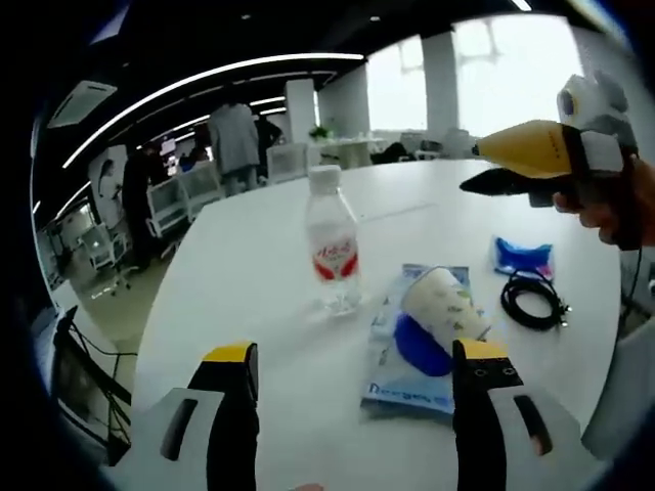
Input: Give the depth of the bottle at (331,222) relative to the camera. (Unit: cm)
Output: approx. 20.5 centimetres
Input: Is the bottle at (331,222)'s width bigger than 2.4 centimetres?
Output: yep
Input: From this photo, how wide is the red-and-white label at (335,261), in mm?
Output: approx. 46 millimetres
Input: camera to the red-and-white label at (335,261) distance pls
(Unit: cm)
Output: approx. 22.0 centimetres
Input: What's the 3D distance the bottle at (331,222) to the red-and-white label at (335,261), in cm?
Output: approx. 4.1 centimetres
